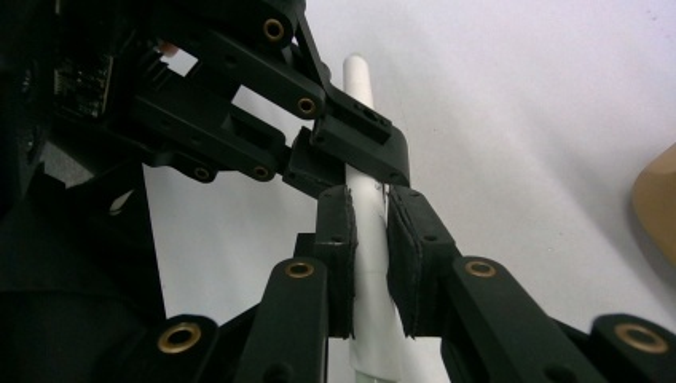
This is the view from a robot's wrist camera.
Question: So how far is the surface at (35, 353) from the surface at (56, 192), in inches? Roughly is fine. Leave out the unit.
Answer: 6

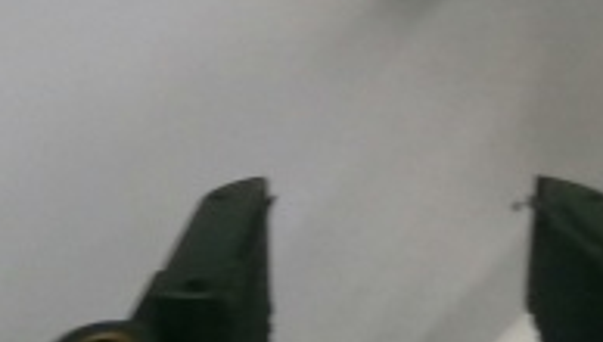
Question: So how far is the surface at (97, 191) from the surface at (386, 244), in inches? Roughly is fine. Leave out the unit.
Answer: 3

